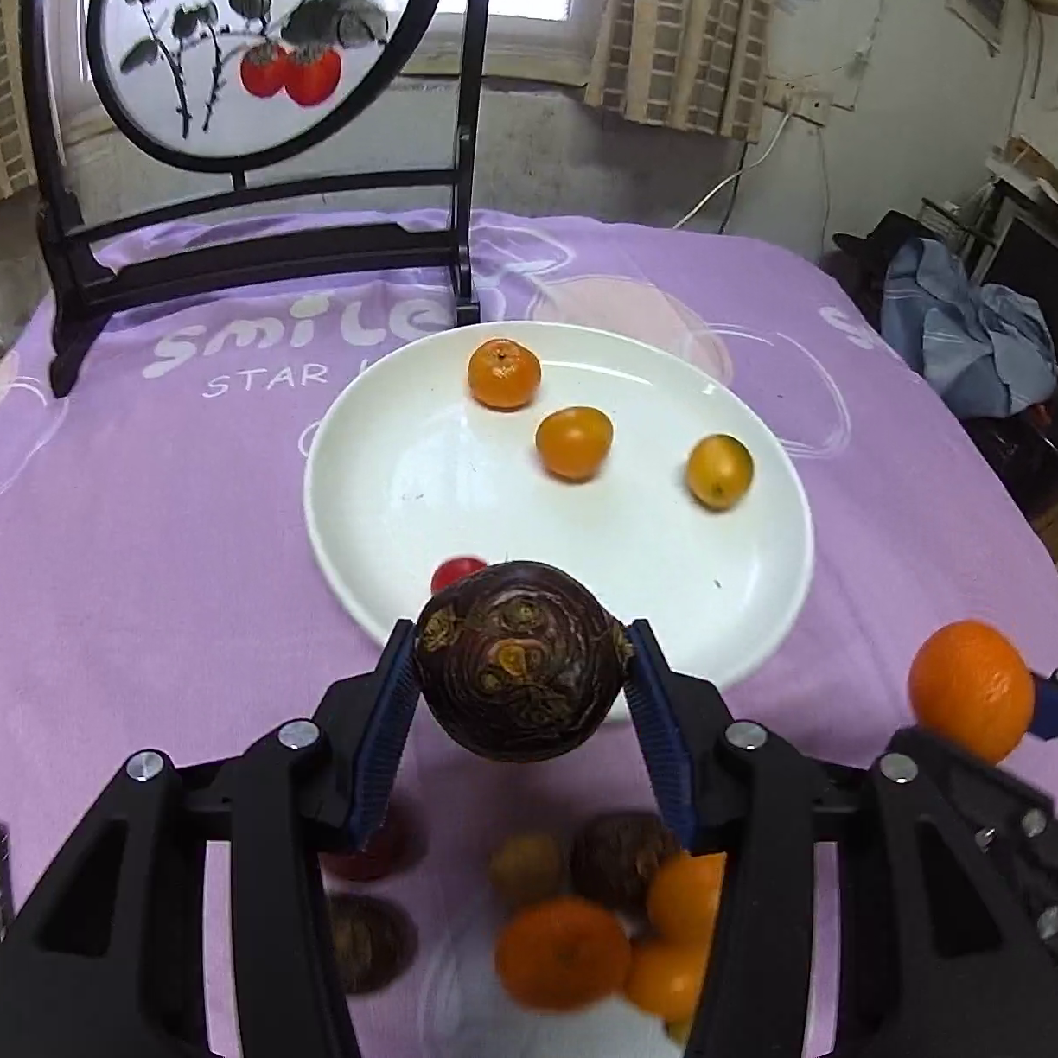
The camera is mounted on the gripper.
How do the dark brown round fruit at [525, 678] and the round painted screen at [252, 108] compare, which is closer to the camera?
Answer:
the dark brown round fruit
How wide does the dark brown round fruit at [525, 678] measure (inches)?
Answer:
around 2 in
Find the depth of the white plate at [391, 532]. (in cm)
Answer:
around 25 cm
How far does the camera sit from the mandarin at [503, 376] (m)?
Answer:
around 0.30 m
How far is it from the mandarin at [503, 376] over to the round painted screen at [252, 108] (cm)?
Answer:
around 27 cm
